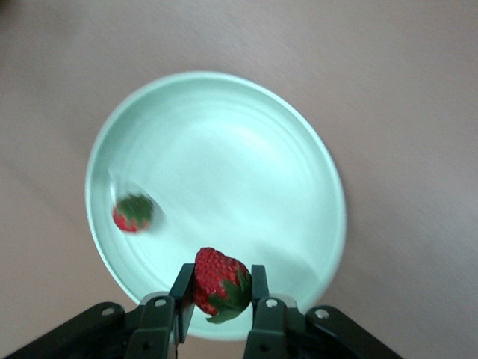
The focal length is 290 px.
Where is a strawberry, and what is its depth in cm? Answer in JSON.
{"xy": [222, 280], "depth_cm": 13.8}
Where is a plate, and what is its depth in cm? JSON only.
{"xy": [240, 176], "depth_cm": 22.4}
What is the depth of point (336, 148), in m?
0.206
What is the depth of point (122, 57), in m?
0.234
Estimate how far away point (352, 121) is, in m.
0.201
